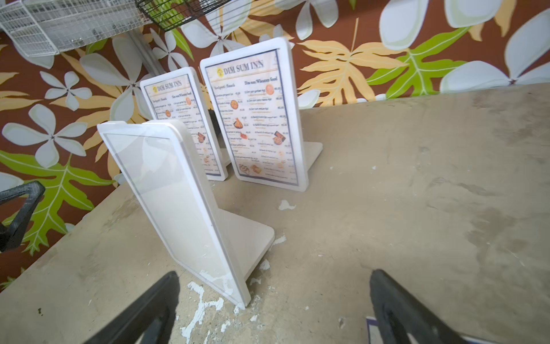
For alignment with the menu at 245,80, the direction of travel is left.
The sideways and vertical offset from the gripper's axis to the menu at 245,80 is 0.046 m left and 0.072 m up.
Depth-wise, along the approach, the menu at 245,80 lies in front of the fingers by 0.254 m.
